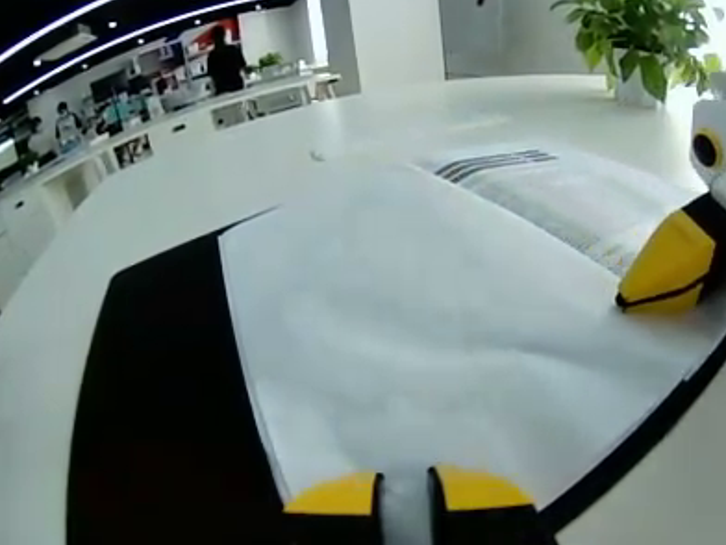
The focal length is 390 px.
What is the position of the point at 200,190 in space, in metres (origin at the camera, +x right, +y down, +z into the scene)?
(-0.210, -0.107, 0.465)

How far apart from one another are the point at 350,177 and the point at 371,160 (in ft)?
0.180

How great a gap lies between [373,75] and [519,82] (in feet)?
6.353

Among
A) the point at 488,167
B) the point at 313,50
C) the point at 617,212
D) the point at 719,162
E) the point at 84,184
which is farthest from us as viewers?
the point at 313,50

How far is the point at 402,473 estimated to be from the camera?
11.8 cm

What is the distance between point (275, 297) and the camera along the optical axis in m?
0.224

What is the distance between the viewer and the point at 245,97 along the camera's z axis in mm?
2235

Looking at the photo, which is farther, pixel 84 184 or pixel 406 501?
pixel 84 184

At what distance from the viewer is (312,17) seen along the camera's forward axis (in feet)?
18.239

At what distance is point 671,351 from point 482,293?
0.096m

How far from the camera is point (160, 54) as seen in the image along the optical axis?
3845 millimetres

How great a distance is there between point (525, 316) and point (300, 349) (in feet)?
0.345

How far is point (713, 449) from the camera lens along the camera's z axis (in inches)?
3.57

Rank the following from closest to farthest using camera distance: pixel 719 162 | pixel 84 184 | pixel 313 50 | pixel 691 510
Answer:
pixel 691 510
pixel 719 162
pixel 84 184
pixel 313 50

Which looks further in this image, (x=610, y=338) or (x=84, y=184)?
(x=84, y=184)

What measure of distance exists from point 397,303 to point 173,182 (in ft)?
1.624

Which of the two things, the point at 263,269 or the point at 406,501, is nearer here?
the point at 406,501

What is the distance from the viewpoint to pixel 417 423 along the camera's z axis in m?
0.134

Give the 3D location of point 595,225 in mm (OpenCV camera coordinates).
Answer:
(146, -32, 216)

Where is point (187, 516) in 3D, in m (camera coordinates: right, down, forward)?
(-0.069, 0.089, 0.115)

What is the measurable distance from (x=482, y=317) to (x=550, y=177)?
0.612ft

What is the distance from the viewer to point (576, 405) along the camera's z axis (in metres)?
0.122

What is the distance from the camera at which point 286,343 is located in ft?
0.616
